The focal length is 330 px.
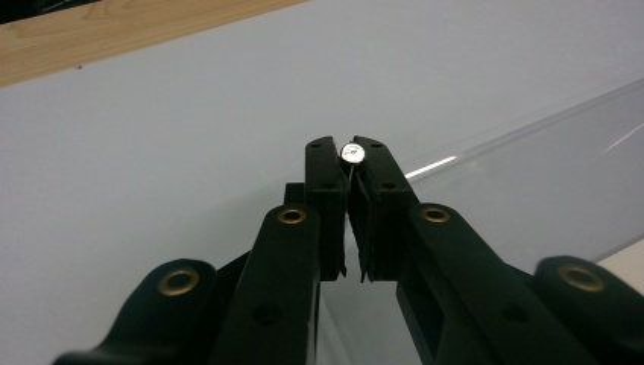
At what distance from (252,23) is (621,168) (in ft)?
0.733

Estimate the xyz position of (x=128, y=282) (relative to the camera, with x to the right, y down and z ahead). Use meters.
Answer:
(-0.078, 0.040, 0.132)

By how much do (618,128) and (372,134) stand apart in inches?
5.15

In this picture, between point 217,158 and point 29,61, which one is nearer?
point 217,158

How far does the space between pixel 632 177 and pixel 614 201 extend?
0.020 metres

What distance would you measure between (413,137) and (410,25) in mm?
93

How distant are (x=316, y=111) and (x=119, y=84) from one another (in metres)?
0.116

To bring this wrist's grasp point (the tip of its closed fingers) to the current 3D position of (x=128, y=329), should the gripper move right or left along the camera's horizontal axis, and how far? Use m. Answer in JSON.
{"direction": "left", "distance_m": 0.035}

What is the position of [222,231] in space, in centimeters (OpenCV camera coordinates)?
(-4.3, 2.1, 14.3)

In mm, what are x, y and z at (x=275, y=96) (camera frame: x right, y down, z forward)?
(-26, -48, 183)

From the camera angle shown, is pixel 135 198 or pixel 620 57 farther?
pixel 620 57

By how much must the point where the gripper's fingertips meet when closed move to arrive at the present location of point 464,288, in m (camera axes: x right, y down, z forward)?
(0.020, 0.023, -0.051)

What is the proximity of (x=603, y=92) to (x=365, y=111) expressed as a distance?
0.453 feet

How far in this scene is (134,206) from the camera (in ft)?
0.490

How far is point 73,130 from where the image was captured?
172 mm

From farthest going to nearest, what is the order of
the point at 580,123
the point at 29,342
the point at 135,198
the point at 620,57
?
the point at 620,57 → the point at 580,123 → the point at 135,198 → the point at 29,342

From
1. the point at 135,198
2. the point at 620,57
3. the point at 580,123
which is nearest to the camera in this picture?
the point at 135,198

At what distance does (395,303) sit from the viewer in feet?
0.421

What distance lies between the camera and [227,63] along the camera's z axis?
0.197m

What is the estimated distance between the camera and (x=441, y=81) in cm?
18.9

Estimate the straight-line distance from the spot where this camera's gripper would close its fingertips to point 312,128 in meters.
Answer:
0.069

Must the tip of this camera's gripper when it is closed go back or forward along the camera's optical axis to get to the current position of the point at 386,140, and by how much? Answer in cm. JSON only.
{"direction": "forward", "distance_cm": 6.1}

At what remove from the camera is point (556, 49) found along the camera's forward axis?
204 mm

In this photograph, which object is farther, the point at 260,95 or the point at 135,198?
the point at 260,95

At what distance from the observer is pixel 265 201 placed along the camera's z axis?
0.151 m

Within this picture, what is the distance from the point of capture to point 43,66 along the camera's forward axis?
216mm

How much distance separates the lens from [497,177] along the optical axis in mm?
157
